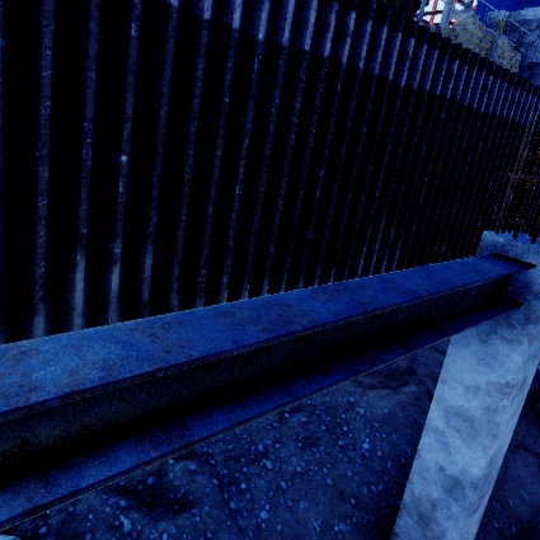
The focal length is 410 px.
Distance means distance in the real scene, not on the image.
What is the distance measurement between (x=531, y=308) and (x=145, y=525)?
419cm

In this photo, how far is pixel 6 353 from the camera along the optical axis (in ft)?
4.10

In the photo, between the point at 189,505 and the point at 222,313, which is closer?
the point at 222,313

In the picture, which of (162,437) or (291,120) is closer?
(162,437)

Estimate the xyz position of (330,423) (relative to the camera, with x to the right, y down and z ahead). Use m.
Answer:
(0.88, 2.25, 6.47)

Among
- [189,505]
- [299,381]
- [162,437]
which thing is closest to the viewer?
[162,437]

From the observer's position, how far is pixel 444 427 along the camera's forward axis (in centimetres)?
450

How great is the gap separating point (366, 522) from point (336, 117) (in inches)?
255

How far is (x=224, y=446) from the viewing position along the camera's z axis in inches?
222

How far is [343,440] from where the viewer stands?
20.7 ft

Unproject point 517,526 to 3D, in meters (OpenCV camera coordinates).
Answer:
(3.67, 3.78, 6.85)

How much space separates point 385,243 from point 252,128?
523 centimetres

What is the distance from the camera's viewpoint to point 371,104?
8298 mm

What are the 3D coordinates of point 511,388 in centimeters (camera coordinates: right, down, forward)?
(215, 103, 396)

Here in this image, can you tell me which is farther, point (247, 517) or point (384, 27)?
point (384, 27)

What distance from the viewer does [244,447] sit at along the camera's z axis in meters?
5.72

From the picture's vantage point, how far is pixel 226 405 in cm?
178

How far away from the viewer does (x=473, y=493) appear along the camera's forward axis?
14.3 feet

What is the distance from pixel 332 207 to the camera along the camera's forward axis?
27.7ft

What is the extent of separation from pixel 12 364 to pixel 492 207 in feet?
50.6

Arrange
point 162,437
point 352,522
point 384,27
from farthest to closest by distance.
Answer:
1. point 384,27
2. point 352,522
3. point 162,437

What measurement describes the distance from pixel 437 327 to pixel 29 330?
16.3ft

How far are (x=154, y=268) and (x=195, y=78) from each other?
9.57 feet
